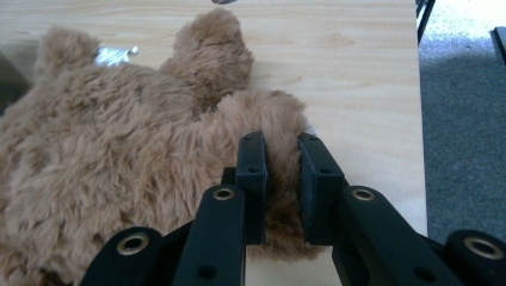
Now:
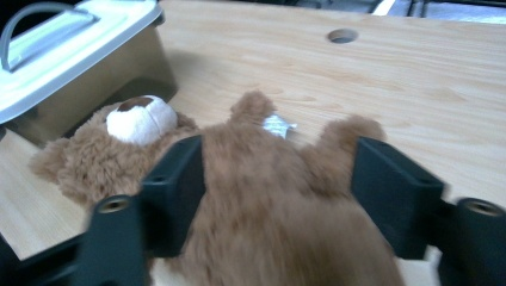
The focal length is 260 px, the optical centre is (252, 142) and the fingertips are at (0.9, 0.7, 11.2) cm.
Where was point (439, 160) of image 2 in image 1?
[333, 110]
